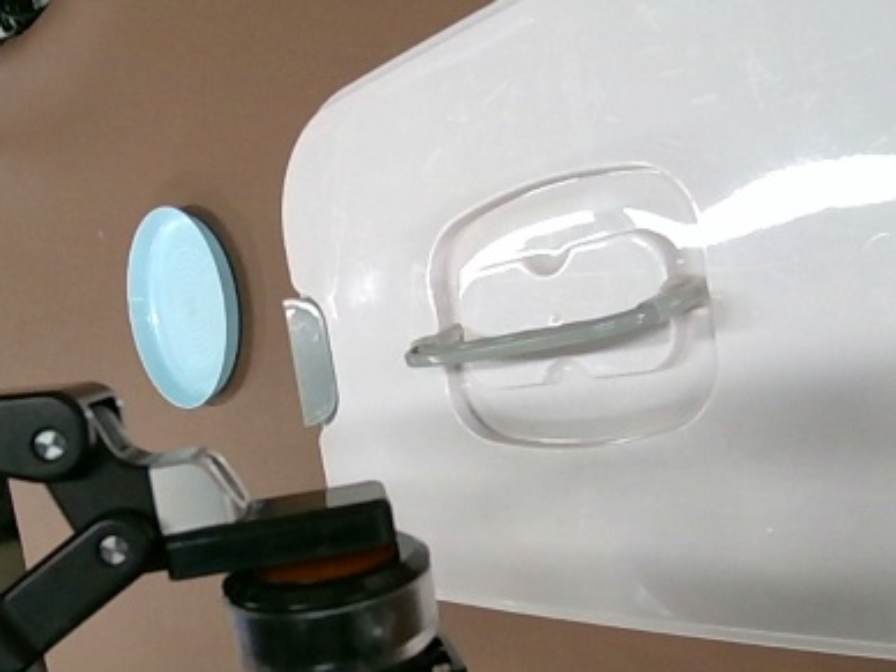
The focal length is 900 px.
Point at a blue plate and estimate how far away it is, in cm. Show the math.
Position in the image: (183, 285)
Opposite edges: (183, 211), (183, 407)
Size in pixels = 407 - 211 = 196 px
True size ≈ 18.2 cm
Distance = focal length * true size / size in pixels = 900 * 18.2 / 196 = 83.6 cm
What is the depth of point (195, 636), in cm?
94.7
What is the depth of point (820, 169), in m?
0.254
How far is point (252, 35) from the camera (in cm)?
69.3
